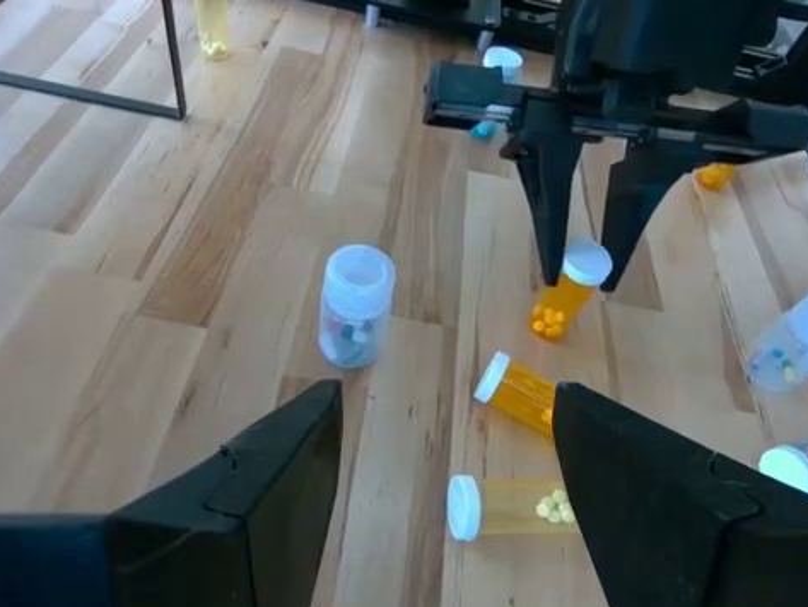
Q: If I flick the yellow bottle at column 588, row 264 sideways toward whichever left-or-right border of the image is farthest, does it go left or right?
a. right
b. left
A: b
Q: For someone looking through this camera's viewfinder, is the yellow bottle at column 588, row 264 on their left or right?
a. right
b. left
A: a
